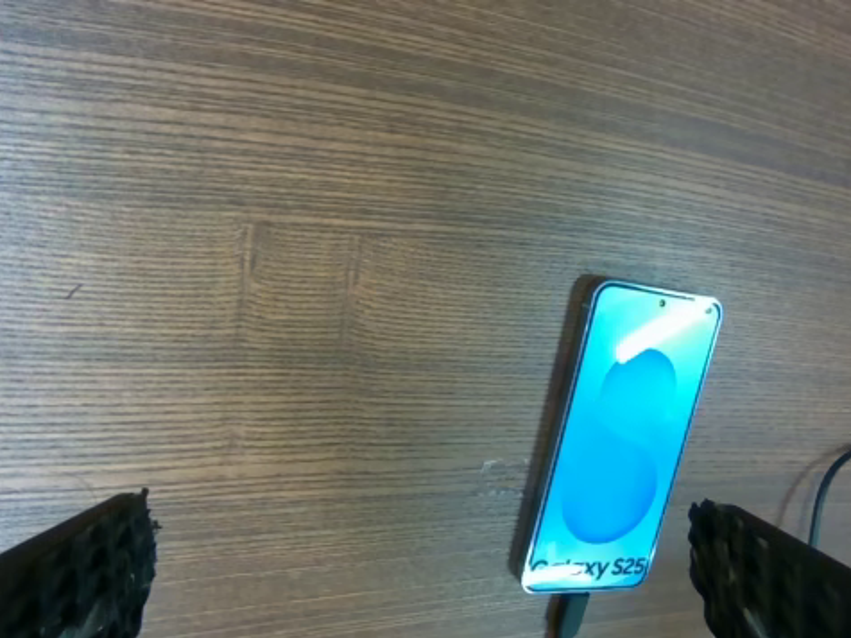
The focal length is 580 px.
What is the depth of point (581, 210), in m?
0.237
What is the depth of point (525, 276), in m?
0.235
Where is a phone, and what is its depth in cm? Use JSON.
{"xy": [645, 339], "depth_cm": 25.2}
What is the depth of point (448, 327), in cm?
22.8
